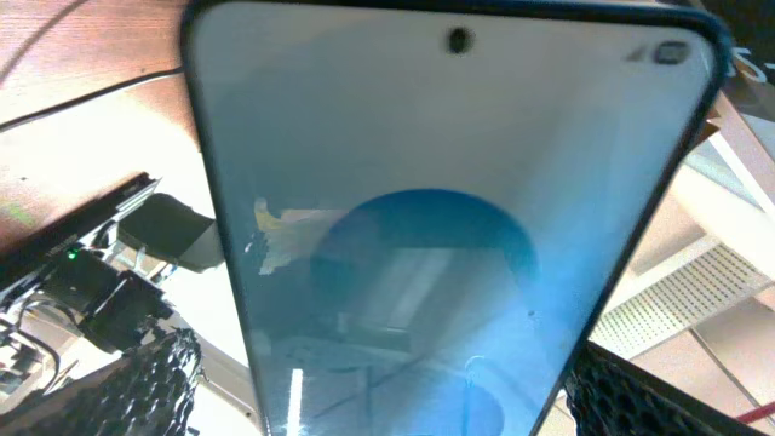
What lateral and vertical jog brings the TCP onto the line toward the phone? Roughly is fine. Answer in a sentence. Adjust 1 cm right and 6 cm up.
